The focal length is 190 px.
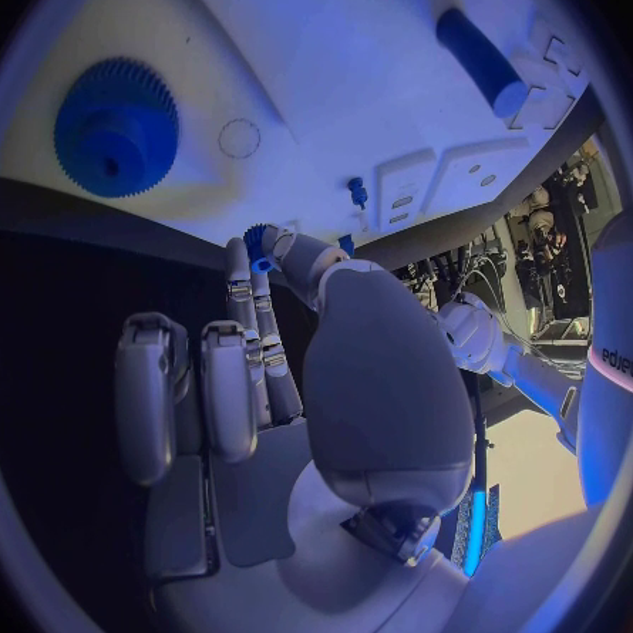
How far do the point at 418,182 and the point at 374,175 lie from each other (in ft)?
0.165

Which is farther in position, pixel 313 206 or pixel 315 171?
pixel 313 206

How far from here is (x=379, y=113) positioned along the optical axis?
0.088 metres

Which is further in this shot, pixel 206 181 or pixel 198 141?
pixel 206 181

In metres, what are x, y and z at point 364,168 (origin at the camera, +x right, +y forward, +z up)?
(0.041, 0.138, 0.097)

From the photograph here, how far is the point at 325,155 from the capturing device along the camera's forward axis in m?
0.115

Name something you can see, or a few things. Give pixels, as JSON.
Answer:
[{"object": "blue gear", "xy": [117, 128]}]

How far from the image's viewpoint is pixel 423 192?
17.7 cm

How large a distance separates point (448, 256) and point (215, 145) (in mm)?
945

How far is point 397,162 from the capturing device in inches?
5.22

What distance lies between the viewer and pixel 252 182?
11.9 cm

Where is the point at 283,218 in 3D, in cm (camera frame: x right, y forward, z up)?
(-3.1, 17.5, 7.7)

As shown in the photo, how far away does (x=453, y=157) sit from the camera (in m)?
0.125

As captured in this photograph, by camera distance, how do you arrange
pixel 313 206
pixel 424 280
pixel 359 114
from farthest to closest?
pixel 424 280 > pixel 313 206 > pixel 359 114

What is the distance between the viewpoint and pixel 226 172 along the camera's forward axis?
101 millimetres

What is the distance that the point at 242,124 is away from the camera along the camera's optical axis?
0.248 ft

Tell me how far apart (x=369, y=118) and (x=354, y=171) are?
47 mm

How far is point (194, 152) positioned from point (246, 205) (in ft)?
0.203
